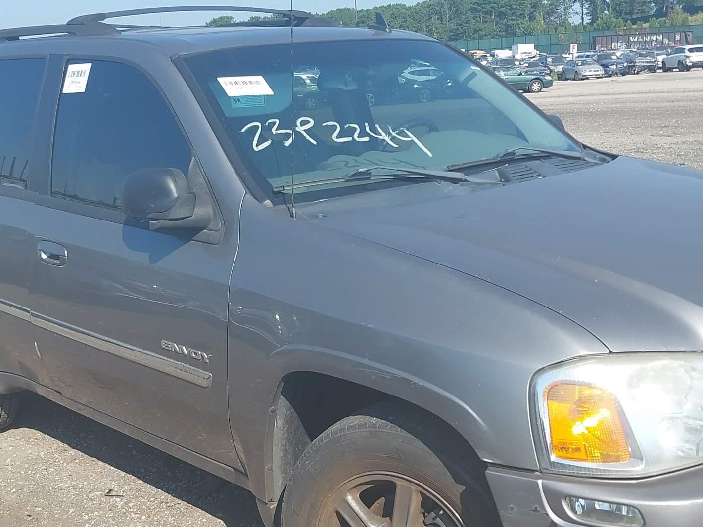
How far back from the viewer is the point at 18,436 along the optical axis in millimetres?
5498

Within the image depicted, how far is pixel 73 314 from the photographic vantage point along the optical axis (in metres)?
4.06

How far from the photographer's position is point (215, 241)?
3433mm

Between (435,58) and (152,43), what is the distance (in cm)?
131

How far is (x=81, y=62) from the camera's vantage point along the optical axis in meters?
4.25

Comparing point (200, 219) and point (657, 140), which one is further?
point (657, 140)

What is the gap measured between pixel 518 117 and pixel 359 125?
2.95ft

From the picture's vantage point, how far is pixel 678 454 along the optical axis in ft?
8.19

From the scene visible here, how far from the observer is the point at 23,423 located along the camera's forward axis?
5659 millimetres

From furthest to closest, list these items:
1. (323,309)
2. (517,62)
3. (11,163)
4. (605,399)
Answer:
(517,62) → (11,163) → (323,309) → (605,399)

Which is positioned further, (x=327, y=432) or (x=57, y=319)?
(x=57, y=319)

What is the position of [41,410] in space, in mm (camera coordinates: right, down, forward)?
(-1779, 845, 5852)

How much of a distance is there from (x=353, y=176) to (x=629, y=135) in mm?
16025

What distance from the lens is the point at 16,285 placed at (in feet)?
14.4

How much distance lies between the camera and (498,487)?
2.59 meters

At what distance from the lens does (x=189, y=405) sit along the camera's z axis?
11.8 ft

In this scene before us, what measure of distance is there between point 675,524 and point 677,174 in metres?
1.90

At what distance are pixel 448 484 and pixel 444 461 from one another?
0.06 meters

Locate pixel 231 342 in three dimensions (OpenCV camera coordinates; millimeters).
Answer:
(-392, 259, 3336)

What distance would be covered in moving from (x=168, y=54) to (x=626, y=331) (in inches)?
84.6

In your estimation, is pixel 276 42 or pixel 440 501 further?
pixel 276 42

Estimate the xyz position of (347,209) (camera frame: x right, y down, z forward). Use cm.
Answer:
(-1, -17, 335)

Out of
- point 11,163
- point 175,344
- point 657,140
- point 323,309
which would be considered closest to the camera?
point 323,309
